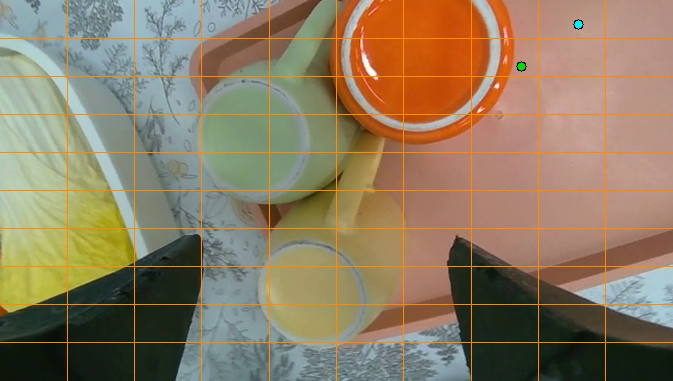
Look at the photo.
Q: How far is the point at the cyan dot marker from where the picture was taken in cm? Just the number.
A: 26
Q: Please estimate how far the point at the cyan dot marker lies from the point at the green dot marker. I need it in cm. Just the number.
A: 4
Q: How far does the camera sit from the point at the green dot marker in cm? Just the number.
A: 27
